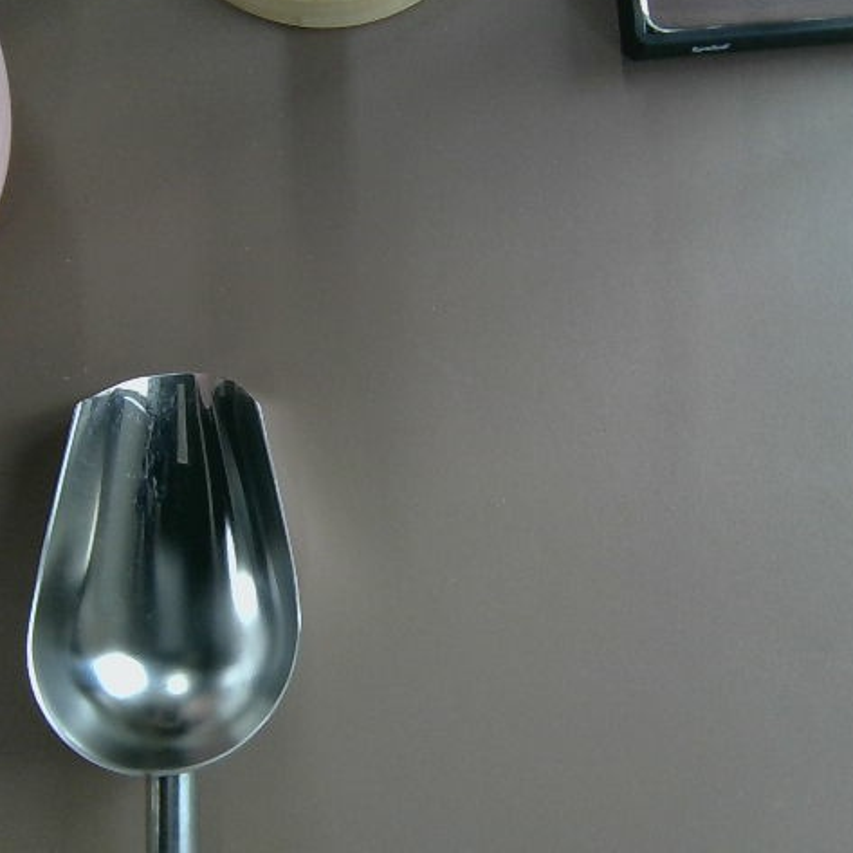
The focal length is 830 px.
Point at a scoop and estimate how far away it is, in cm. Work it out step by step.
Location: (165, 610)
Edge pixels: (137, 774), (211, 376)
Size in pixels = √((211 − 137)² + (774 − 376)²) = 405 px
Actual size ≈ 14.9 cm
Distance from the camera = focal length × actual size / size in pixels = 830 × 14.9 / 405 = 30.5 cm
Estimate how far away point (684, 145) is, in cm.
35.1
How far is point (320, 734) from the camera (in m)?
0.345
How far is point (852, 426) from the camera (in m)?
0.357
